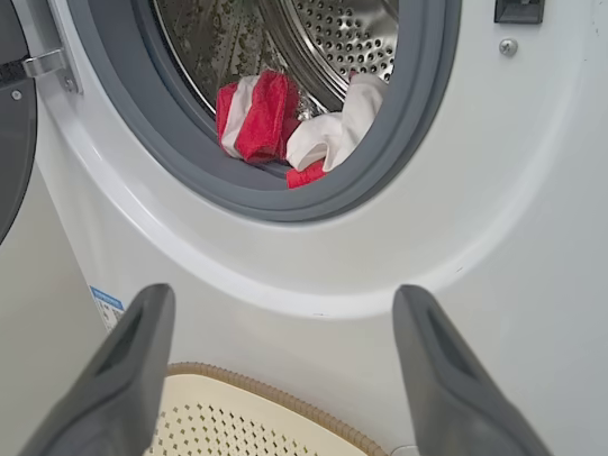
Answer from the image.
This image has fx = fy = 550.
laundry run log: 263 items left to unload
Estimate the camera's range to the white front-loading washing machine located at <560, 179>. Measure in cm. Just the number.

26.6

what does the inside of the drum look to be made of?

It looks like shiny perforated metal, probably stainless steel.

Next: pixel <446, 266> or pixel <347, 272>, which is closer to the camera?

pixel <446, 266>

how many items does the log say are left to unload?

The log says 263 items are left to unload.

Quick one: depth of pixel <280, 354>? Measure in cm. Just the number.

47.3

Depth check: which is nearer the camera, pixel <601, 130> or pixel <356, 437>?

pixel <601, 130>

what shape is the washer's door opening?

round, like a circle

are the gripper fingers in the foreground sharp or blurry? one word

blurry

